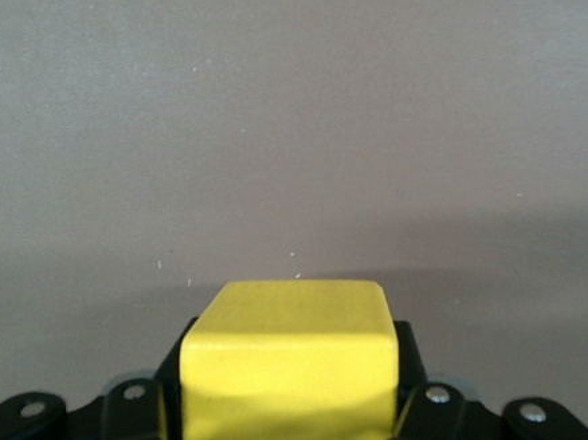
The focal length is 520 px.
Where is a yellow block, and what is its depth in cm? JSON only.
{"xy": [287, 362], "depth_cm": 11.6}
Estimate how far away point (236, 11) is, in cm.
21.5
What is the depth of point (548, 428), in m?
0.10
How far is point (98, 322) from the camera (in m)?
0.22
